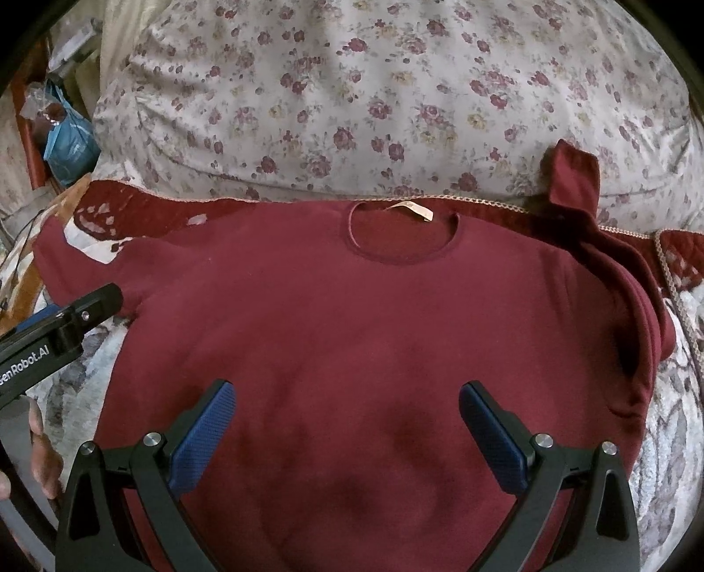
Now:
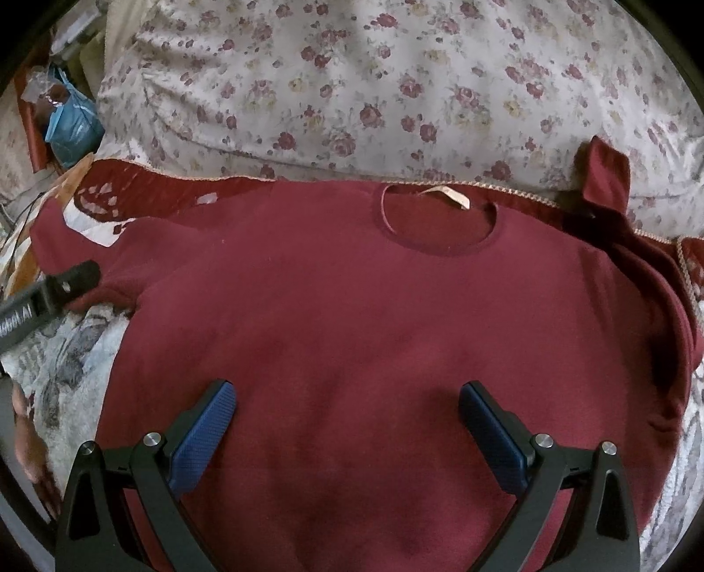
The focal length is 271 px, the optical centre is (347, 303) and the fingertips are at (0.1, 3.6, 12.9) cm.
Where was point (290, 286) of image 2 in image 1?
[268, 296]
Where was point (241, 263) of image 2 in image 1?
[226, 277]
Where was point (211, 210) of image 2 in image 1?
[200, 230]
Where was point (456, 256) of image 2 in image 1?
[415, 265]
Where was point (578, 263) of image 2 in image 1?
[538, 263]
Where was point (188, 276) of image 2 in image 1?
[180, 289]
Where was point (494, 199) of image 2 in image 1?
[460, 209]
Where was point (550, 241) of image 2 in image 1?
[510, 245]
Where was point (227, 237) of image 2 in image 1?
[214, 254]
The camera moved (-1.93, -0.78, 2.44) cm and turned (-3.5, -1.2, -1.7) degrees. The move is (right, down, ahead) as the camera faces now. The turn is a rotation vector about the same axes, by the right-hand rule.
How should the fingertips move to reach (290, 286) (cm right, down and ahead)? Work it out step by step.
Same point in image 1: (268, 296)
Lens distortion: too large to triangulate
Depth ≈ 16.2 cm
Right of the camera = (x - centre x) × depth / focal length = (290 - 347) × 16.2 / 271 = -3.4 cm
Down from the camera = (y - centre y) × depth / focal length = (286 - 303) × 16.2 / 271 = -1.0 cm
From the fingertips = (right, down, depth) - fingertips = (-3.4, -1.0, 16.2) - (0.1, 3.6, 12.9) = (-3.5, -4.6, 3.3) cm
Between the fingers? no
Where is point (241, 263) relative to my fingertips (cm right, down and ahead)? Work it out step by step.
Same point in image 1: (226, 277)
Lens distortion: small
With the camera's turn undone = (226, 277) rotated by (3.5, 1.2, 1.7) degrees = (233, 257)
Shift in x = 233 - 241 = -8 px, too small to triangulate
Depth ≈ 17.7 cm
Right of the camera ≈ -7.4 cm
Down from the camera ≈ -2.8 cm
From the fingertips = (right, down, depth) - fingertips = (-7.4, -2.8, 17.7) - (0.1, 3.6, 12.9) = (-7.5, -6.4, 4.8) cm
Between the fingers? no
